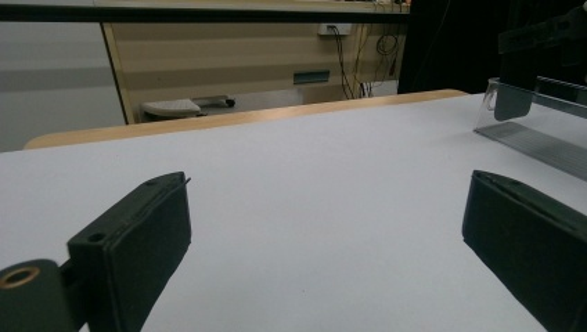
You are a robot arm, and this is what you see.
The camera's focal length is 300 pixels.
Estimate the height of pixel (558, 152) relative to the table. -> 0.018 m
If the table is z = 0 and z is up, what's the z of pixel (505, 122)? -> 0.029 m
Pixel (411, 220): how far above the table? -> 0.000 m
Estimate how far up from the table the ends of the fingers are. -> 0.099 m
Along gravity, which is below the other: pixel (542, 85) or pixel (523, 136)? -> pixel (523, 136)
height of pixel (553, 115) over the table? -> 0.055 m
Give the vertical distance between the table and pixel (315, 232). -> 0.000 m
